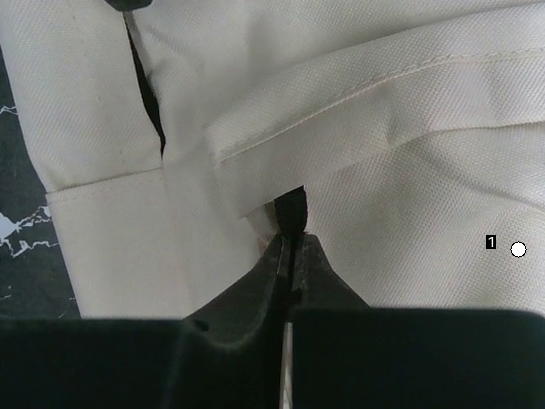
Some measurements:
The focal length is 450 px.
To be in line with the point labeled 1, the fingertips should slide 7.6 cm to the right.
